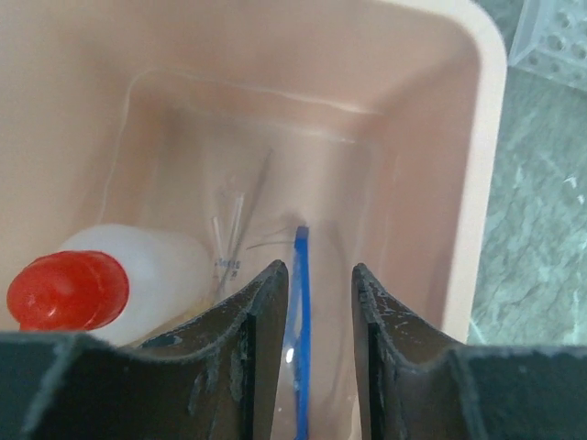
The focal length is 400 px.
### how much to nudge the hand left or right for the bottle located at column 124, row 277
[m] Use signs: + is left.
0.084

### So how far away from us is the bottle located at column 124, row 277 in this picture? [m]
0.168

